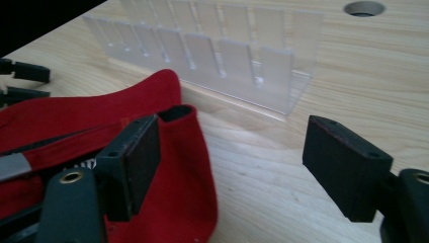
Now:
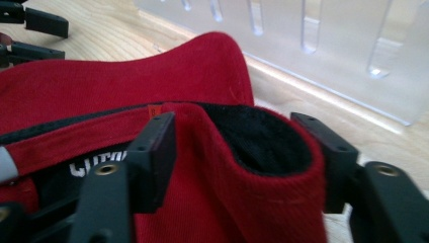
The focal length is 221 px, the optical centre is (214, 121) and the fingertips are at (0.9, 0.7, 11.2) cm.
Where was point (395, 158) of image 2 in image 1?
[279, 134]
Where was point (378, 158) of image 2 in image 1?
[270, 136]
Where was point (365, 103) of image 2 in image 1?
[261, 105]
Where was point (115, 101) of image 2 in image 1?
[96, 122]
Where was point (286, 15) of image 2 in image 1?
[205, 54]
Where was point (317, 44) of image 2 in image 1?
[225, 70]
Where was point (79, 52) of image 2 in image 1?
[60, 92]
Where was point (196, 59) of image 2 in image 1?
[153, 88]
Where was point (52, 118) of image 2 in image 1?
[49, 136]
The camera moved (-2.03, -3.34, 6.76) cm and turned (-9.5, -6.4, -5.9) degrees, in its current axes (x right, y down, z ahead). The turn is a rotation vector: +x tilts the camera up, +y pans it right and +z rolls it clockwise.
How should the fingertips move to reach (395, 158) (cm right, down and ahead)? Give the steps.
Same point in image 1: (279, 134)
Lens distortion: small
Without the rotation = (279, 134) rotated by (9.5, 6.4, 5.9) degrees = (307, 105)
Shift in x = 307 − 395 = -88 px
Pixels from centre = 307 − 214 = 93 px
Depth = (focal length × move right − pixels from centre × move ahead) ÷ shift = (221 × (-2.03) − 93 × 6.76) ÷ (-88) = (-448.63 − 628.68) ÷ (-88) = -1077.31 ÷ (-88) = 12.2 cm
Right of the camera = (x − centre x) × depth ÷ focal length = (395 − 214) × 12.2 ÷ 221 = 10.0 cm
Down from the camera = (y − centre y) × depth ÷ focal length = (158 − 121) × 12.2 ÷ 221 = 2.0 cm
Offset = (right, down, depth) − fingertips = (10.0, 2.0, 12.2) − (0.9, 0.7, 11.2) = (9.1, 1.3, 1.0) cm
Between the fingers? no
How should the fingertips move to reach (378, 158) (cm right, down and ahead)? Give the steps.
Same point in image 1: (270, 136)
Lens distortion: small
Without the rotation = (270, 136) rotated by (9.5, 6.4, 5.9) degrees = (297, 106)
Shift in x = 297 − 378 = -81 px
Pixels from centre = 297 − 214 = 83 px
Depth = (focal length × move right − pixels from centre × move ahead) ÷ shift = (221 × (-2.03) − 83 × 6.76) ÷ (-81) = (-448.63 − 561.08) ÷ (-81) = -1009.71 ÷ (-81) = 12.5 cm
Right of the camera = (x − centre x) × depth ÷ focal length = (378 − 214) × 12.5 ÷ 221 = 9.3 cm
Down from the camera = (y − centre y) × depth ÷ focal length = (158 − 121) × 12.5 ÷ 221 = 2.1 cm
Offset = (right, down, depth) − fingertips = (9.3, 2.1, 12.5) − (0.9, 0.7, 11.2) = (8.4, 1.4, 1.3) cm
Between the fingers? no
